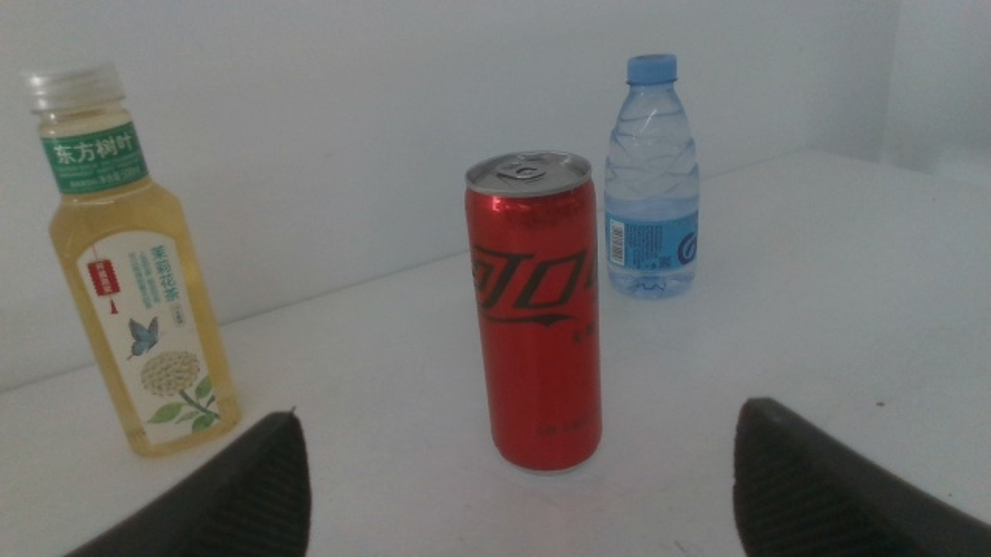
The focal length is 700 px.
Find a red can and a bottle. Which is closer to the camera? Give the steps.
Red can: at (531, 191), depth ≈ 27.4 cm
Bottle: at (118, 231), depth ≈ 33.4 cm
Comparison: 27.4 < 33.4
Answer: red can
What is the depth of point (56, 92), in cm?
31.3
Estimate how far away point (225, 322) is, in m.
0.53
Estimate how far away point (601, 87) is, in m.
0.63
